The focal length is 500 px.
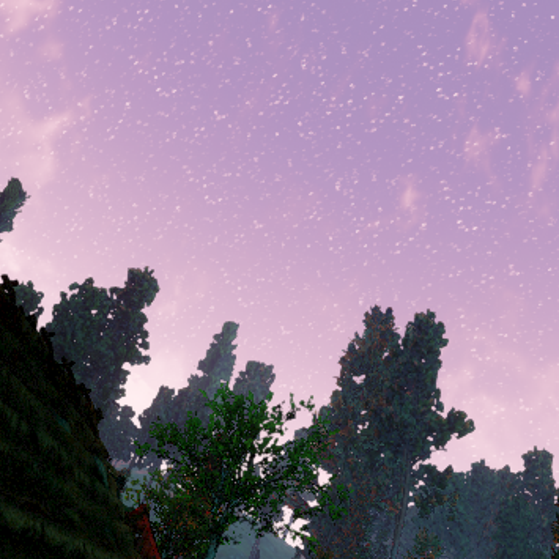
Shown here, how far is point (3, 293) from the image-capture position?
951 centimetres

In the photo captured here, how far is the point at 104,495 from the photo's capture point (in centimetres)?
1178

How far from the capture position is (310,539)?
33.1 metres

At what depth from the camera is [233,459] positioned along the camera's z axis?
32.5 metres

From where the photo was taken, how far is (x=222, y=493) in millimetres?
32006

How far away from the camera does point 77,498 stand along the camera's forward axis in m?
9.17

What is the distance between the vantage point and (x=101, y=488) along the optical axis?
11595 mm

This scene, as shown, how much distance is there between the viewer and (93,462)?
11.9m

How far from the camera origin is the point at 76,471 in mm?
9952
